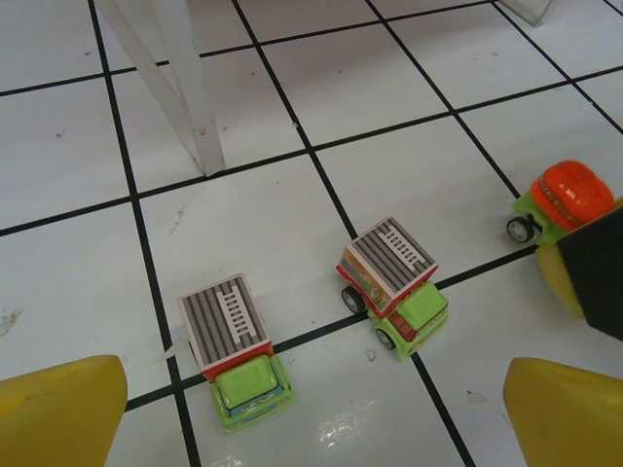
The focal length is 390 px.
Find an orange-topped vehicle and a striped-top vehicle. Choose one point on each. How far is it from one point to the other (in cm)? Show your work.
Orange-topped vehicle: at (568, 197), depth: about 16.0 cm
Striped-top vehicle: at (385, 268), depth: about 15.1 cm
Offset in the image plane: about 8.4 cm
Depth offset = 16.0 - 15.1 = 0.9 cm
Distance = sqrt(offset in the image plane^2 + depth offset^2) = sqrt(8.4^2 + 0.9^2) = 8.4 cm
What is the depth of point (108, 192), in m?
0.202
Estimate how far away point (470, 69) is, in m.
0.269
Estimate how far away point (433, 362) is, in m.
0.171
